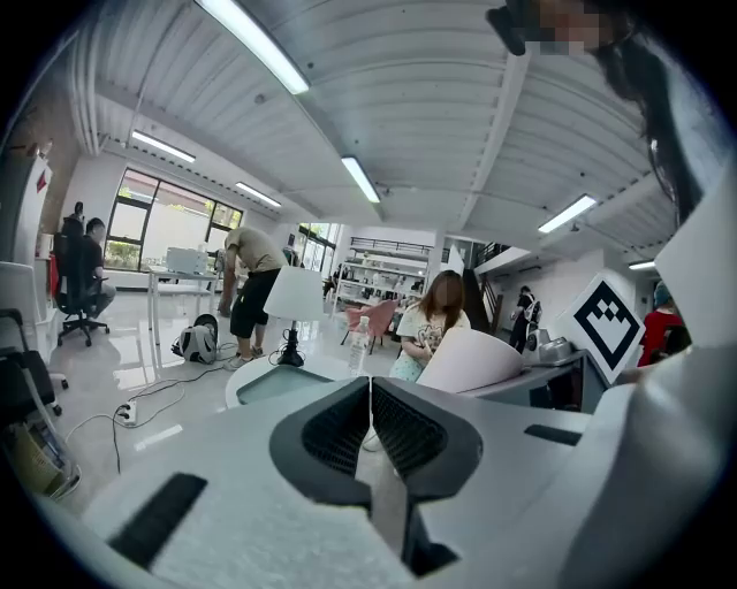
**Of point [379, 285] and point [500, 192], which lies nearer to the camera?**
Point [500, 192].

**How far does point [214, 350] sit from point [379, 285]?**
10.3 ft.

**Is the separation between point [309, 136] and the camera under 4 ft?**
No.

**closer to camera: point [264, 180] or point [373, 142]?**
Point [373, 142].

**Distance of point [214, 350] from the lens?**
4.4 ft.

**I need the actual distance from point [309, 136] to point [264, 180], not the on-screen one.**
5.4 ft.

